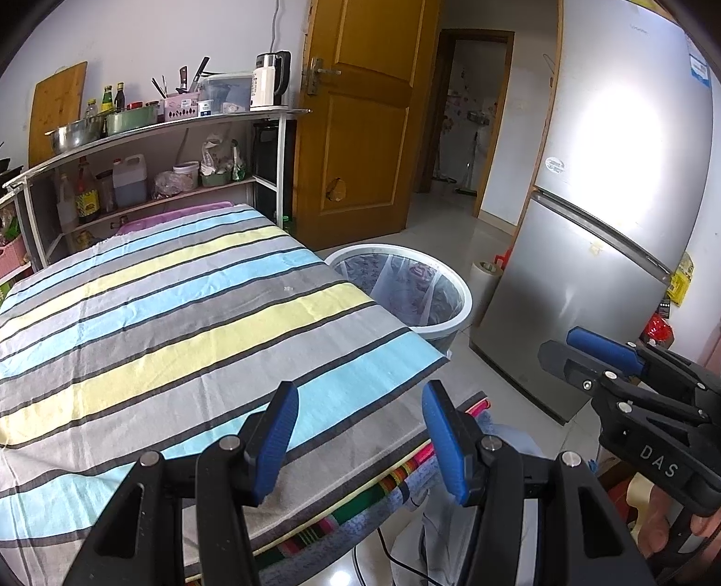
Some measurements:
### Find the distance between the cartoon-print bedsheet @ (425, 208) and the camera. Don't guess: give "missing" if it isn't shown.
missing

